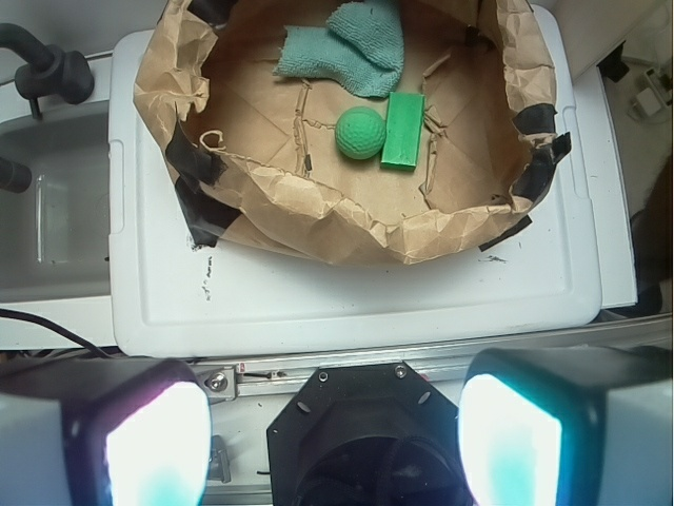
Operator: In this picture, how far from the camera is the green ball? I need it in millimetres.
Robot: 261 mm
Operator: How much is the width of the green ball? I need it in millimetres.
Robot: 38 mm
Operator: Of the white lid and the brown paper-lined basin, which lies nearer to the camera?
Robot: the brown paper-lined basin
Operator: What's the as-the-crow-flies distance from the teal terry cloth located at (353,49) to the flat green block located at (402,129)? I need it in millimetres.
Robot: 78 mm
